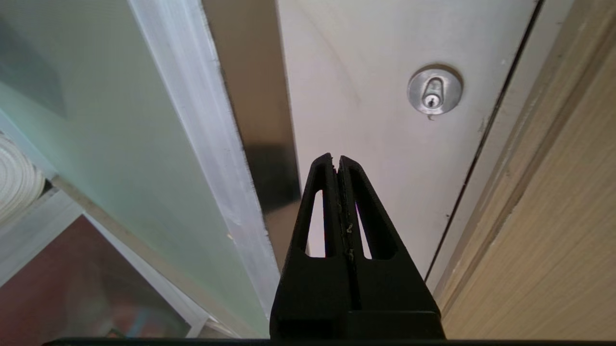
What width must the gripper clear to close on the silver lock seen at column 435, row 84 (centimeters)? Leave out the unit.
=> 4.8
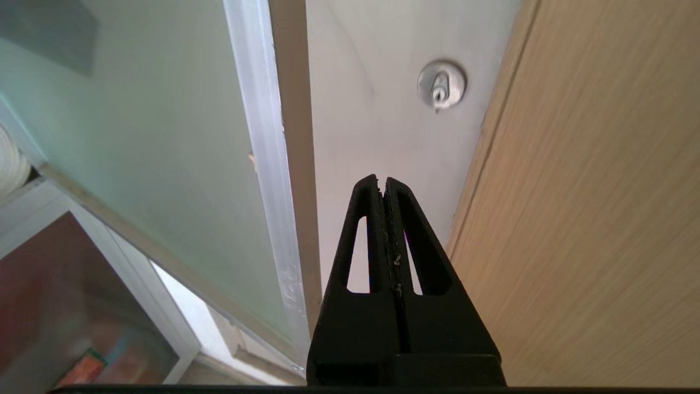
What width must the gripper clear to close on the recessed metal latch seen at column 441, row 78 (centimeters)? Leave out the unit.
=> 4.8
